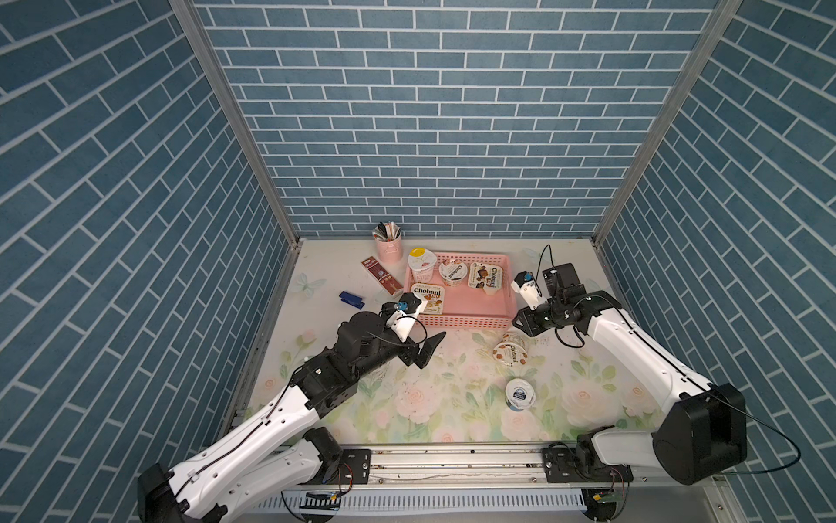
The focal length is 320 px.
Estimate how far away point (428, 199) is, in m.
1.135
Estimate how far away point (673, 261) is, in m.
0.892
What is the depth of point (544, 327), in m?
0.738
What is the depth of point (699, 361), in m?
0.801
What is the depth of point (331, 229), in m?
1.243
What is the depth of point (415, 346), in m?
0.600
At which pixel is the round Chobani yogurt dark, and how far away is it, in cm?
(452, 272), 105.9 cm
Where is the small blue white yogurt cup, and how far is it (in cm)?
(520, 394), 81.0 cm
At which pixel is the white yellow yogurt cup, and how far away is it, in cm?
(423, 261), 102.6 cm
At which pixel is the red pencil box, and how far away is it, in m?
(385, 278), 1.093 m
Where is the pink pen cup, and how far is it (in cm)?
(392, 251), 109.6 cm
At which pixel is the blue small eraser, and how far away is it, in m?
(353, 300), 1.033 m
